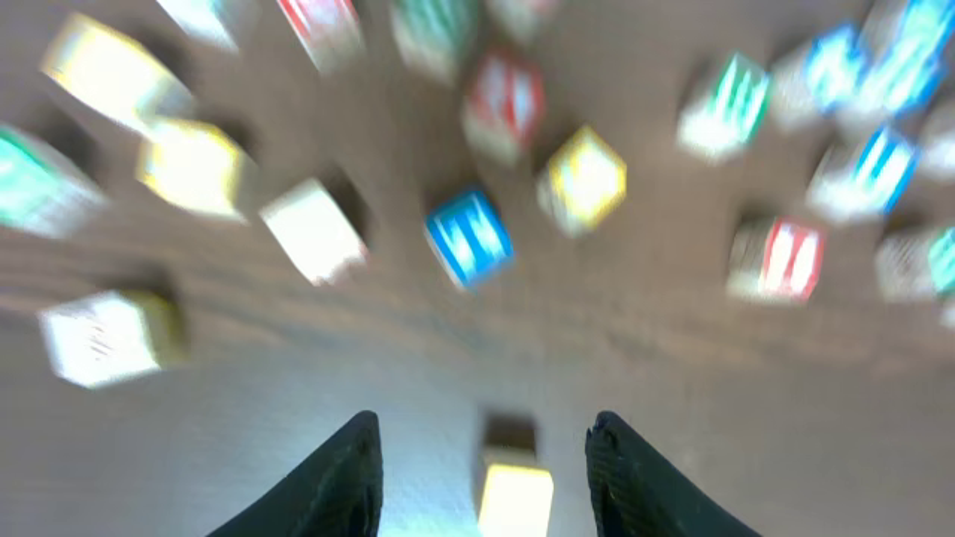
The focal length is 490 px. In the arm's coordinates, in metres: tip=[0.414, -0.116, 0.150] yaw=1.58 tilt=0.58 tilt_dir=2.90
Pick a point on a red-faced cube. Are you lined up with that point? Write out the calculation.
Red-faced cube: at (778, 246)
Where the gripper would land: (429, 367)
Offset right in the picture ≈ 0.174 m
Offset up in the picture ≈ 0.061 m
Picture right, in the arm's axes = (cos(yaw), sin(yaw)) = (cos(1.58), sin(1.58)) = (-0.009, 1.000)
Picture up, in the arm's axes = (-sin(yaw), cos(yaw)) = (-1.000, -0.009)
Move = offset right × picture right + offset up × picture up = 0.174 × (-0.009, 1.000) + 0.061 × (-1.000, -0.009) = (-0.063, 0.173) m
Target = tip + move = (0.414, -0.116) + (-0.063, 0.173) = (0.351, 0.057) m
Distance to move = √((-0.063)² + 0.173²) = 0.184 m
Lined up (within 0.02 m)? 0.184 ≥ 0.02, so no
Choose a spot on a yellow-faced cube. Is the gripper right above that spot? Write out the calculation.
Yellow-faced cube: at (582, 188)
Where the gripper would land: (429, 367)
Offset right in the picture ≈ 0.070 m
Offset up in the picture ≈ 0.086 m
Picture right, in the arm's axes = (cos(yaw), sin(yaw)) = (cos(1.58), sin(1.58)) = (-0.009, 1.000)
Picture up, in the arm's axes = (-sin(yaw), cos(yaw)) = (-1.000, -0.009)
Move = offset right × picture right + offset up × picture up = 0.070 × (-0.009, 1.000) + 0.086 × (-1.000, -0.009) = (-0.087, 0.069) m
Target = tip + move = (0.414, -0.116) + (-0.087, 0.069) = (0.327, -0.047) m
Distance to move = √((-0.087)² + 0.069²) = 0.111 m
Lined up (within 0.02 m)? 0.111 ≥ 0.02, so no
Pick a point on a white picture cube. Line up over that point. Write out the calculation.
White picture cube: at (306, 221)
Where the gripper would land: (429, 367)
Offset right in the picture ≈ -0.057 m
Offset up in the picture ≈ 0.067 m
Picture right, in the arm's axes = (cos(yaw), sin(yaw)) = (cos(1.58), sin(1.58)) = (-0.009, 1.000)
Picture up, in the arm's axes = (-sin(yaw), cos(yaw)) = (-1.000, -0.009)
Move = offset right × picture right + offset up × picture up = -0.057 × (-0.009, 1.000) + 0.067 × (-1.000, -0.009) = (-0.066, -0.058) m
Target = tip + move = (0.414, -0.116) + (-0.066, -0.058) = (0.348, -0.174) m
Distance to move = √((-0.066)² + (-0.058)²) = 0.088 m
Lined up already (within 0.02 m)? 0.088 ≥ 0.02, so no
